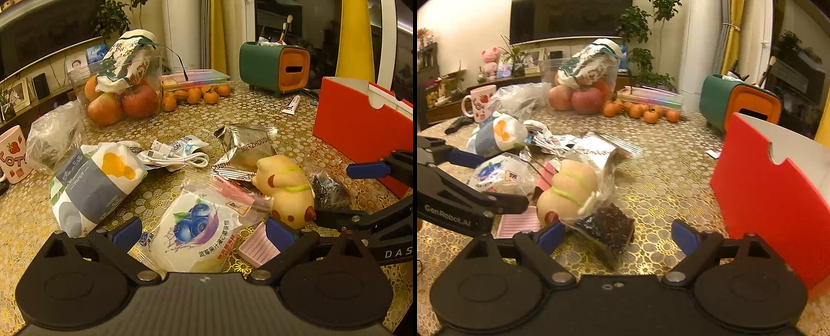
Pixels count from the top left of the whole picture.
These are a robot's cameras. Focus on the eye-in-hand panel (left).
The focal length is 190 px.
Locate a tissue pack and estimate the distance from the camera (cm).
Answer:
(96, 184), 16.3 cm

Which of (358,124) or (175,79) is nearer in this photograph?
(358,124)

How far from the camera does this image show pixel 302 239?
8.1 cm

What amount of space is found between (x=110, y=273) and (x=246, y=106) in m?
0.432

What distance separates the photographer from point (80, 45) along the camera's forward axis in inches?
45.15

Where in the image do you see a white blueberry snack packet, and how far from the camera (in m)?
(196, 230), 0.129 m

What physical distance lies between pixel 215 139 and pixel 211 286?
0.268 metres

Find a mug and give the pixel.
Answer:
(13,155)

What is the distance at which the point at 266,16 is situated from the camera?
1.322 metres

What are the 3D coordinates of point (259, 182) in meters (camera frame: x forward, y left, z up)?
(0.183, -0.054, -0.011)

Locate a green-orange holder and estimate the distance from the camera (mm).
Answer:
(273, 67), 405 mm

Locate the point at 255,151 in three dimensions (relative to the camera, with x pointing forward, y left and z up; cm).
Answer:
(21.3, -5.7, 2.2)

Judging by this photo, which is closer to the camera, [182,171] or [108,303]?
[108,303]

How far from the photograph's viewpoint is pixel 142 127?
36.3 cm

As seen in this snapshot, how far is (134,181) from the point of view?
184 millimetres

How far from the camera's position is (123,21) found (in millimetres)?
1090

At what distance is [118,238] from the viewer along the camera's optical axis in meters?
0.096

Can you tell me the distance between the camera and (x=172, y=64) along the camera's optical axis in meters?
1.492

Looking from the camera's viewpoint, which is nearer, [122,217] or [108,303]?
[108,303]

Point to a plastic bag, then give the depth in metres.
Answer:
(54, 137), 0.250 metres

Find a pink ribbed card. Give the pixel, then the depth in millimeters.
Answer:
(258, 248), 150 millimeters

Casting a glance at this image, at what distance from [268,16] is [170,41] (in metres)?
0.987

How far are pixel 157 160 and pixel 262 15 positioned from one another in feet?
6.200
